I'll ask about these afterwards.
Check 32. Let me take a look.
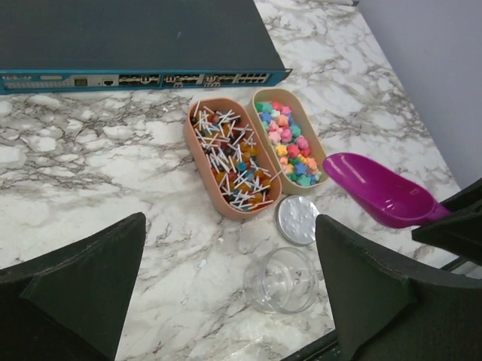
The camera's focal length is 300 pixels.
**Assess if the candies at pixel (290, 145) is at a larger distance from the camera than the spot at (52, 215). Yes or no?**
yes

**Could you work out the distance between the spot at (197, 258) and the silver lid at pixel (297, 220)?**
0.173 m

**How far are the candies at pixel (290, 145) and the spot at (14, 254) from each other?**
0.400 m

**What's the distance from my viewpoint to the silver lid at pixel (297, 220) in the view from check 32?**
0.473 m

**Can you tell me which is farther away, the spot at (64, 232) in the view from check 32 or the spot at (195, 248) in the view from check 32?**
the spot at (195, 248) in the view from check 32

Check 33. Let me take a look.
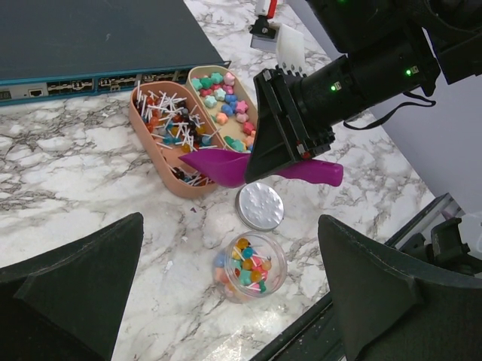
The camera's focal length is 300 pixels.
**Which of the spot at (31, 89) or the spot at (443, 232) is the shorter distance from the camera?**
the spot at (31, 89)

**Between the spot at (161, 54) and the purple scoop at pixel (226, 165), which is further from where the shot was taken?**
the spot at (161, 54)

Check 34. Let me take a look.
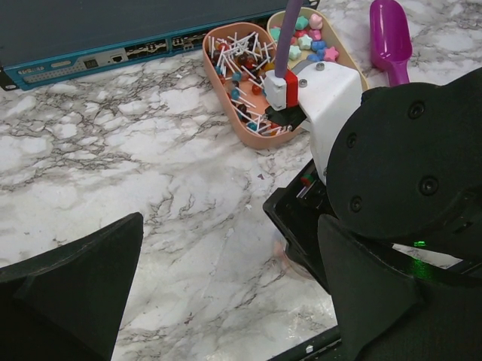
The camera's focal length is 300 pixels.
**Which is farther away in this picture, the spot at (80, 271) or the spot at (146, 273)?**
the spot at (146, 273)

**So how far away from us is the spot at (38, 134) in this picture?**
0.387 m

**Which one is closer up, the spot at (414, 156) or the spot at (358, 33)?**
the spot at (414, 156)

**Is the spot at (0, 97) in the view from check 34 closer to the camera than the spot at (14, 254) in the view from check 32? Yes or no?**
no

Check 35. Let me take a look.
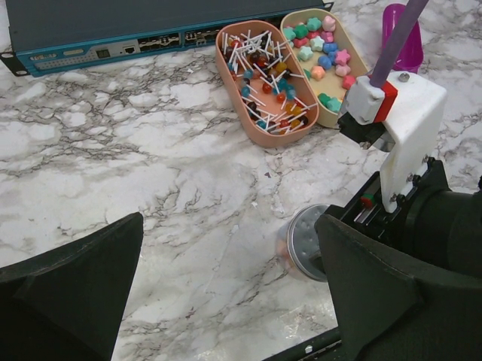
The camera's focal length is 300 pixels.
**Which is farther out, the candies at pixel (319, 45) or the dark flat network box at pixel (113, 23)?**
the candies

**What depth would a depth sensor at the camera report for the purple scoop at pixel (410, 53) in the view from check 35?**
0.472 m

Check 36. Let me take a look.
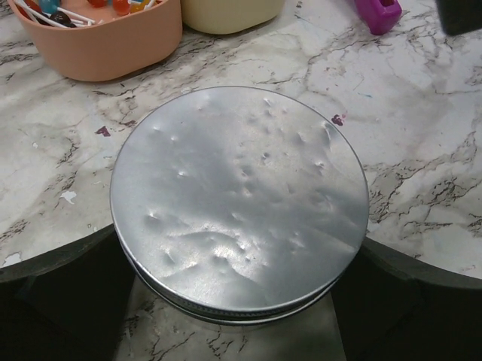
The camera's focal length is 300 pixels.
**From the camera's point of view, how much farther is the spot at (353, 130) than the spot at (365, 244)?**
0.095 m

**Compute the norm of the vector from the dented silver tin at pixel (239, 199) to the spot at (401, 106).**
0.179 m

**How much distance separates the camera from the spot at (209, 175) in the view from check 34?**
0.398 m

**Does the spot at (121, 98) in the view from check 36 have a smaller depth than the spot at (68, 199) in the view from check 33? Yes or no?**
yes

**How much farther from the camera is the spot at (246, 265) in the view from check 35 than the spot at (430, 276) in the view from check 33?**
0.294 m

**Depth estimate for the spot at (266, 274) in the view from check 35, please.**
0.365 m

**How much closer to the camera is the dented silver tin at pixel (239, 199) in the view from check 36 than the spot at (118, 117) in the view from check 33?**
0.361 m

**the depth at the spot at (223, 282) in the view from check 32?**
0.399 m

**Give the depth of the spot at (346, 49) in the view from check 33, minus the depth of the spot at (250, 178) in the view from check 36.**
0.146 m

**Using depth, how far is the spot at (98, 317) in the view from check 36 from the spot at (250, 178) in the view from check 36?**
0.073 m

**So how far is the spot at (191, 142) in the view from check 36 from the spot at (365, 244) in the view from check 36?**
0.069 m

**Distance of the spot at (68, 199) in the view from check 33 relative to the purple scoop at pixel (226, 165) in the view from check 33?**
0.202 m

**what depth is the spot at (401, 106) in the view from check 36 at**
0.212 m

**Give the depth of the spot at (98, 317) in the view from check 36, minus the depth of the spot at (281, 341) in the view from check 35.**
-0.241 m

